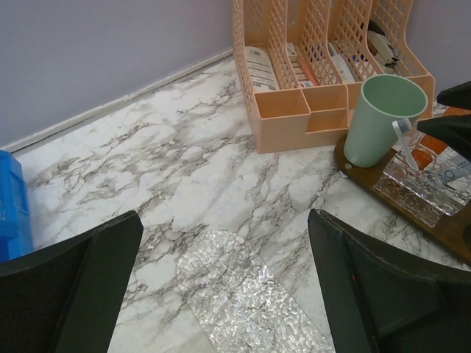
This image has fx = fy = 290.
If we moved the blue bin near column 15, row 228 instead of the camera, which way sideways would it need to go to be horizontally centred in the photo? right
Which side is the dark brown wooden tray near column 452, row 232 on compared to the blue bin near column 15, row 228 in the image, right or left? right
